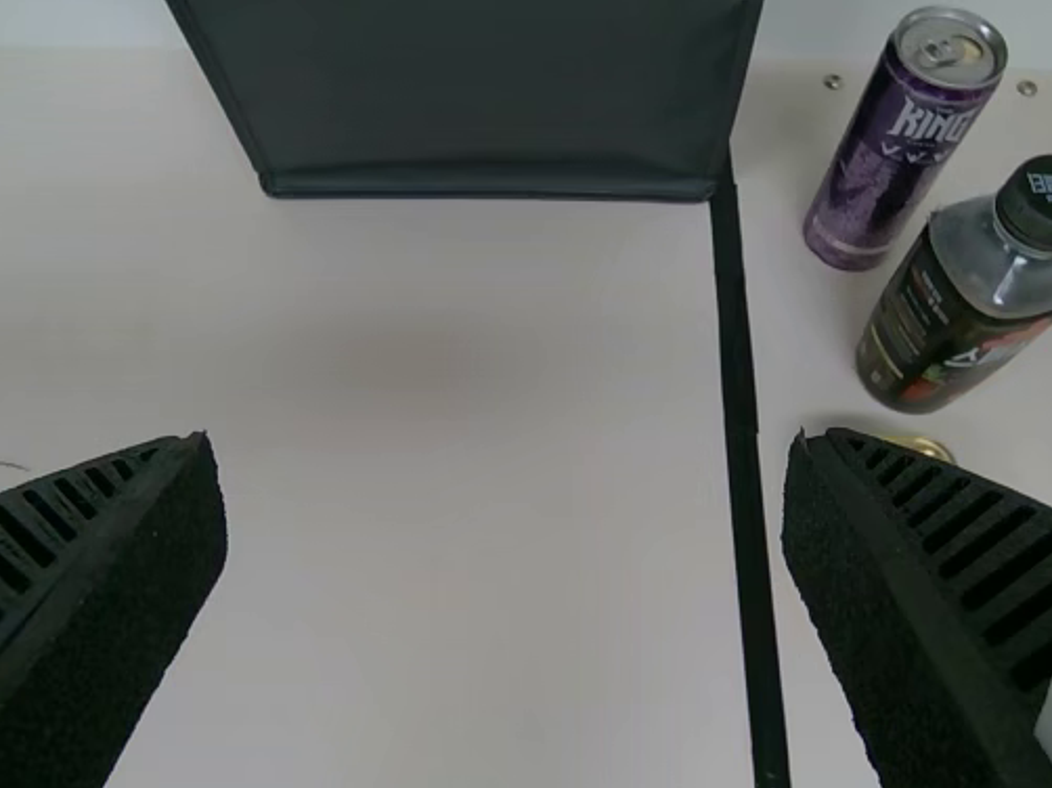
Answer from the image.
- Should a person facing the camera turn right to look at the can at column 946, row 57?
- No.
- To slide the can at column 946, row 57 away from the black strip at column 732, row 292, which way should I push it, right or left, from the camera's view?
- Right.
- If you convert top-origin pixel y to y-up coordinates using y' = height - y, which has the smaller y', the black strip at column 732, row 292 or the can at column 946, row 57?
- The black strip.
